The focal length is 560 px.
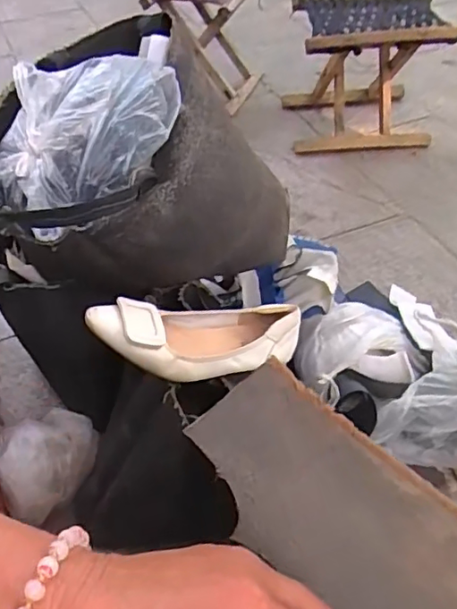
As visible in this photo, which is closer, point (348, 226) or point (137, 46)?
point (137, 46)

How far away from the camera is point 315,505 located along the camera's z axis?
11.07 inches

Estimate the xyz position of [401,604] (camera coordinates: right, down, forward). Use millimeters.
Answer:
(79, 136, 253)

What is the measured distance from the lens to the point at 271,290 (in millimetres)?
743

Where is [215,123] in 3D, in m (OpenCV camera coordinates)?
(-0.014, -0.190, 0.605)

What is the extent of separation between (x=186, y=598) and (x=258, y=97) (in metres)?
1.30

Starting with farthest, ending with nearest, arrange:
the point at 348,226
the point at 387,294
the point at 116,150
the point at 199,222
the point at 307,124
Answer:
the point at 307,124 → the point at 348,226 → the point at 387,294 → the point at 199,222 → the point at 116,150

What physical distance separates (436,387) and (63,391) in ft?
1.65

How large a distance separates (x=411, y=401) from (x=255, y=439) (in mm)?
412

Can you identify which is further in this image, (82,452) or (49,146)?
(82,452)

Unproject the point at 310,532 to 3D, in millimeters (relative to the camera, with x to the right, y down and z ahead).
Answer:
(41, 113, 274)

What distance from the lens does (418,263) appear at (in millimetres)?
994

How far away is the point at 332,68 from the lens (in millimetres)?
1094

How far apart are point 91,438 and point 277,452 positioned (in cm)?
49.8

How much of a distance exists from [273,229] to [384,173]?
1.822 ft

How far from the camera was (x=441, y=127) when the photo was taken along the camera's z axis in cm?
124.6

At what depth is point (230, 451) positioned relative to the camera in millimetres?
294

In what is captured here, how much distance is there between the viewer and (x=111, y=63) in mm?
581

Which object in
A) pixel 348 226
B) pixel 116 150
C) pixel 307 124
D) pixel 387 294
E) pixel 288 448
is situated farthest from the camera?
pixel 307 124

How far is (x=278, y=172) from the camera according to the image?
3.847 ft

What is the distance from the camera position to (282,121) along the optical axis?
127.7cm

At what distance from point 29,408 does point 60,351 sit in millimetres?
129
